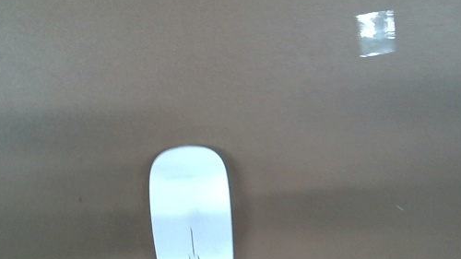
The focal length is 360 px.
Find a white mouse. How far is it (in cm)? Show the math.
Position in the image: (190, 191)
Edges: (151, 221), (231, 214)
Apparent size = √((231 - 151)² + (221 - 214)²) = 80 px
Real size ≈ 5.9 cm
Depth = focal length · real size / apparent size = 360 · 5.9 / 80 = 26.6 cm
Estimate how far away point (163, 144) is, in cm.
26.1
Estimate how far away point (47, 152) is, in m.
0.264
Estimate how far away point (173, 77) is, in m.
0.252
